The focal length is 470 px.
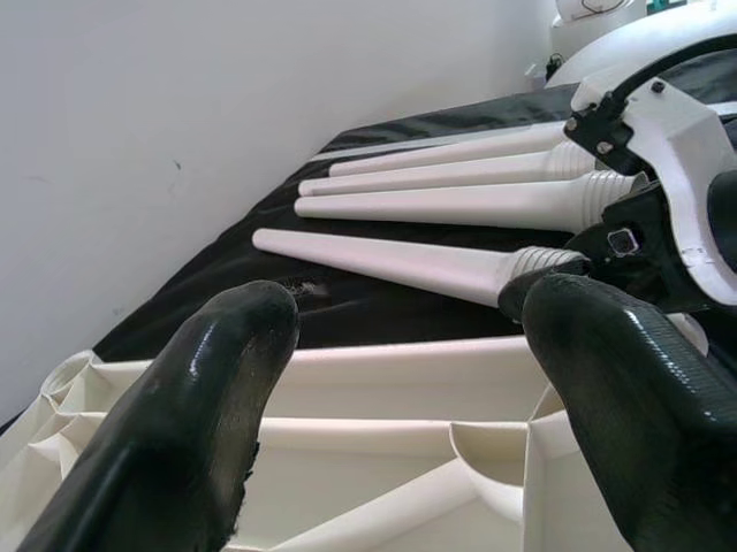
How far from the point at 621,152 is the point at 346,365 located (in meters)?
0.188

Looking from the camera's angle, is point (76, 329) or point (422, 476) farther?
point (76, 329)

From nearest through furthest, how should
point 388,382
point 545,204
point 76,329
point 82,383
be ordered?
point 388,382 → point 545,204 → point 82,383 → point 76,329

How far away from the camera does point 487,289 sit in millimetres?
294

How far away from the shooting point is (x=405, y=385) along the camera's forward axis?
0.263 meters

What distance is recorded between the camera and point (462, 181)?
421 millimetres

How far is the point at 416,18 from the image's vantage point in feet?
2.816

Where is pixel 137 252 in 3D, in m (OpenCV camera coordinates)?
(-0.287, -0.026, 0.570)

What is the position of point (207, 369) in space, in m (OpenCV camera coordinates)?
(-0.023, 0.013, 0.065)

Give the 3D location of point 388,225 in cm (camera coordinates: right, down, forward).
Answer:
(1.7, -4.7, 45.8)

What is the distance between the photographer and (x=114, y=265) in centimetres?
55.1

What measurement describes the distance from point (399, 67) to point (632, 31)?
521mm

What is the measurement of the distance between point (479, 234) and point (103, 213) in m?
0.431

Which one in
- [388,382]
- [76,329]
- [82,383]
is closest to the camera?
[388,382]

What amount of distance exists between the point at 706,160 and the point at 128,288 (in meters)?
0.574

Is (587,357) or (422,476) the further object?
(422,476)

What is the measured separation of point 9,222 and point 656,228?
0.562 m

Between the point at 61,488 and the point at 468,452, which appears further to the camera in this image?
the point at 468,452

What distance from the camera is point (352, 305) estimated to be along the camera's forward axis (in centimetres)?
37.3

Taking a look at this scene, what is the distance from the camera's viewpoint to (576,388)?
83 millimetres

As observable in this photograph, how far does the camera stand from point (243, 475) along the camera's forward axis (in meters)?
0.077

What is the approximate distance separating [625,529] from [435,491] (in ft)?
0.478

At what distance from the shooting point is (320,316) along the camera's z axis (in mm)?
375
